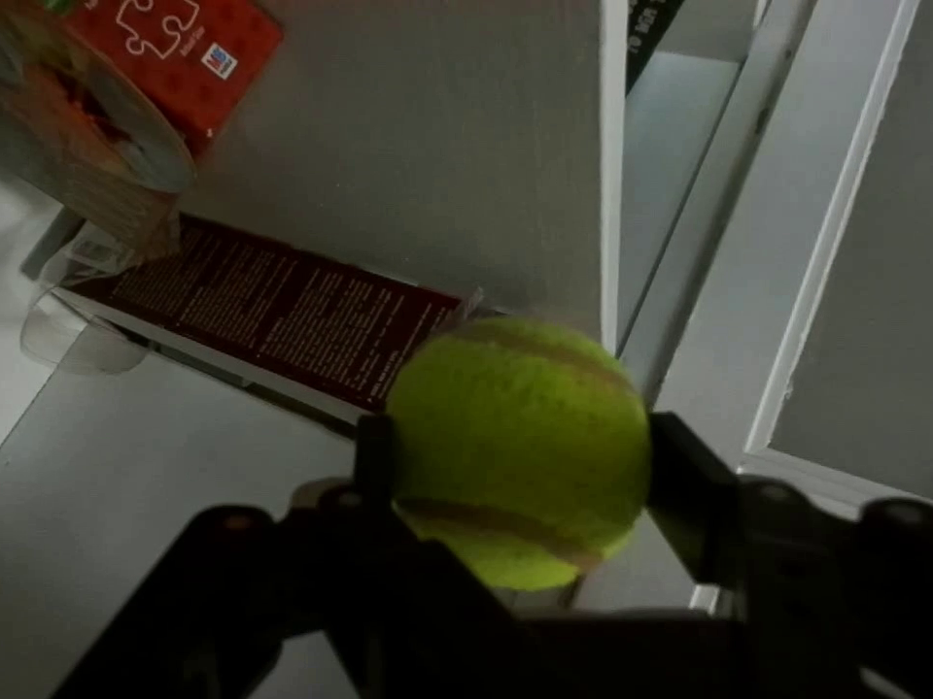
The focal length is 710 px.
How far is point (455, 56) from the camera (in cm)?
24.0
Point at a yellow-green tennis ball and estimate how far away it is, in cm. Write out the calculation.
Pixel: (513, 401)
Edges: (510, 318), (530, 589)
Apparent span = sqrt((530 - 510)**2 + (589 - 318)**2) = 272 px
Actual span ~ 5.9 cm
Depth = focal length * actual span / apparent span = 710 * 5.9 / 272 = 15.4 cm
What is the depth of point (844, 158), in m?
0.421
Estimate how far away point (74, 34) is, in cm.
22.8
